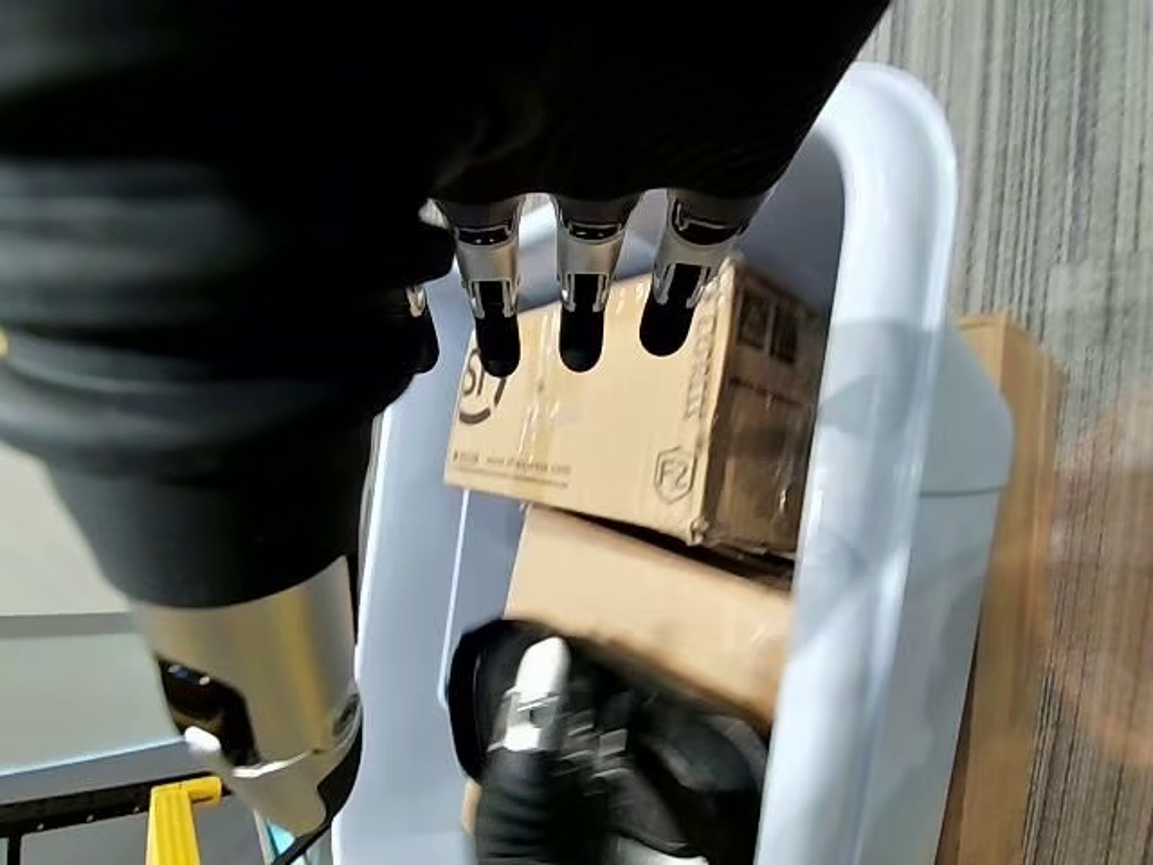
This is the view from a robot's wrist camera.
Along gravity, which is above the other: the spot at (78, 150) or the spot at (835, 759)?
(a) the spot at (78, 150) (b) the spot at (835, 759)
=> a
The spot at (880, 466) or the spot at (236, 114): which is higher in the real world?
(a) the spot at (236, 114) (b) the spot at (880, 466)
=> a
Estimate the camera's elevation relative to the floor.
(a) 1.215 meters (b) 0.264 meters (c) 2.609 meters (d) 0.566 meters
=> d
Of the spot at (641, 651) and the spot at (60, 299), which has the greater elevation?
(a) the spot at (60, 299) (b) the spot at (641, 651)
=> a
